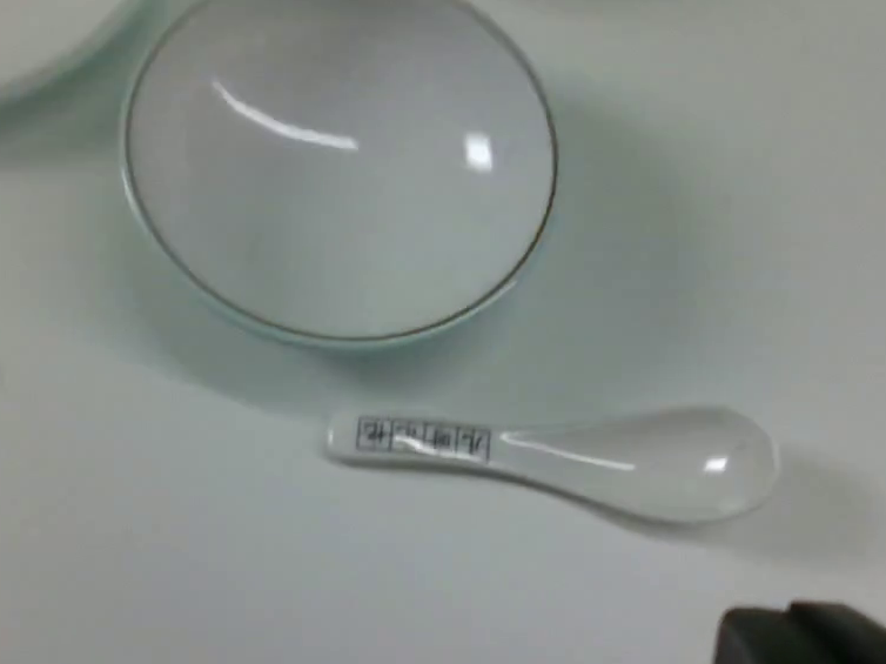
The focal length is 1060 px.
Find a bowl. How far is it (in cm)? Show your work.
Location: (343, 153)
Edge pixels: (121, 158), (557, 158)
Span in pixels = 557 − 121 = 436 px
True span ≈ 14.3 cm
Depth = focal length × true span / span in pixels = 1060 × 14.3 / 436 = 34.8 cm
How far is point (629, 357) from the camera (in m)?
0.359
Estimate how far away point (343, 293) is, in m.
0.355
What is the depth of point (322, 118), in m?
0.374
